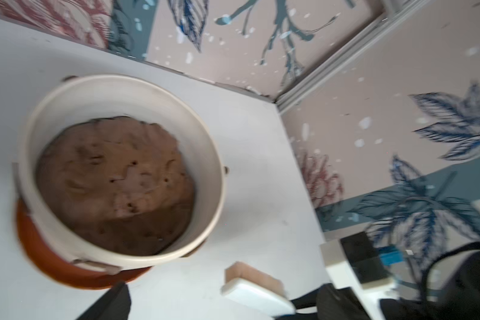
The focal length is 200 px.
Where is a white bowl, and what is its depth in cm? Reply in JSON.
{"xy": [105, 95], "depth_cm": 24.2}
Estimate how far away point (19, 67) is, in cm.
32.5
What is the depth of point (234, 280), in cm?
21.3
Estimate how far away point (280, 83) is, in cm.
81.7
